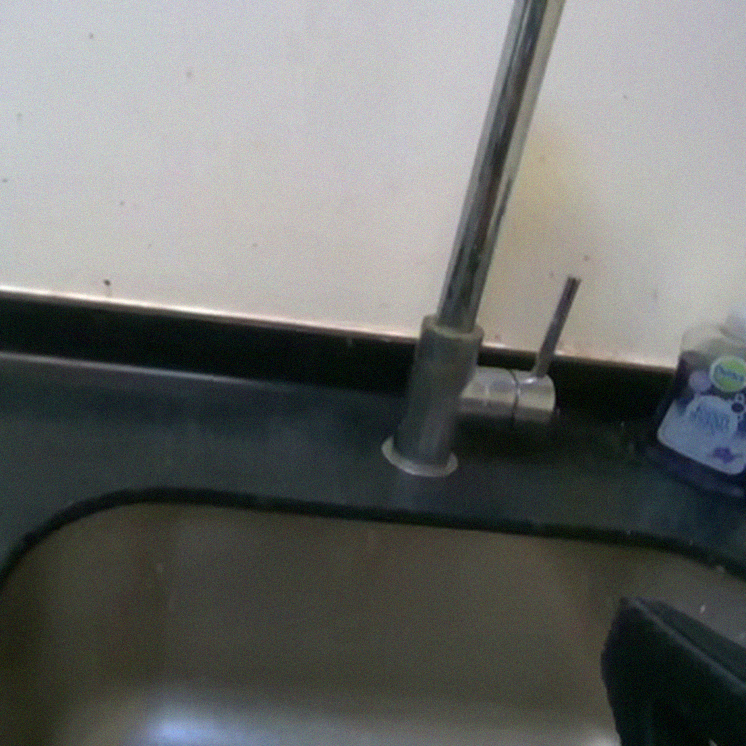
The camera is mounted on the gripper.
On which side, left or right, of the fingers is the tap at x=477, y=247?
right
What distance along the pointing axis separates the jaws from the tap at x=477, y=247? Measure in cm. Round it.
approx. 26 centimeters
